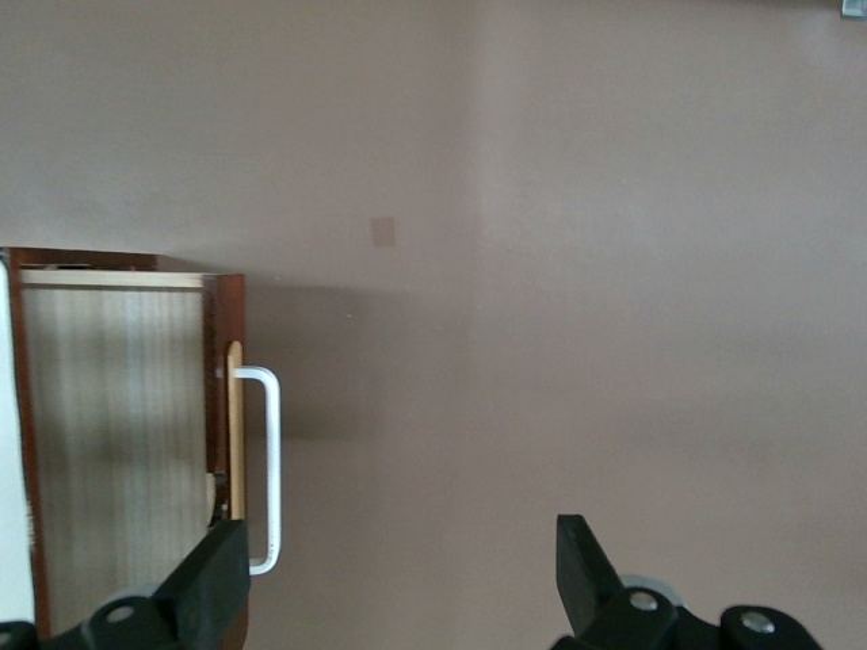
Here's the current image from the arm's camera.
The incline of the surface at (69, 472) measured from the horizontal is 27 deg.
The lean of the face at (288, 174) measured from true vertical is 90 deg.
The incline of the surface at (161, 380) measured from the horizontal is 5 deg.
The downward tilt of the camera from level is 82 deg.
